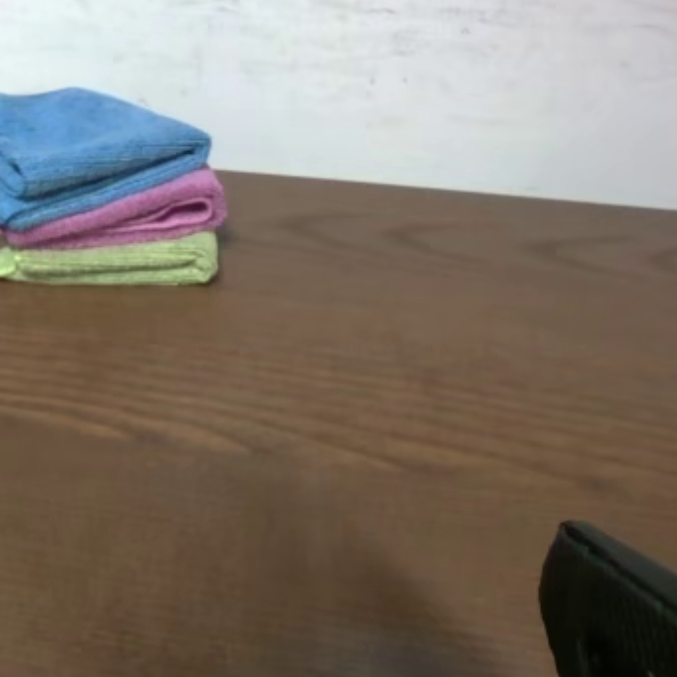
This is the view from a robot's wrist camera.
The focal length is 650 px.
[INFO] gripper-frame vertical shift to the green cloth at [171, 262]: Down by 3.2 in.
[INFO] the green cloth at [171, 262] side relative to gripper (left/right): Left.
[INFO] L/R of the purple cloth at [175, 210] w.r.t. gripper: Left.
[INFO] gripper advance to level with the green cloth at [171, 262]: 13.2 in.
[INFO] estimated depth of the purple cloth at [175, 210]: 17.7 in.
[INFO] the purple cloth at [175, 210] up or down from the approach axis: Down.
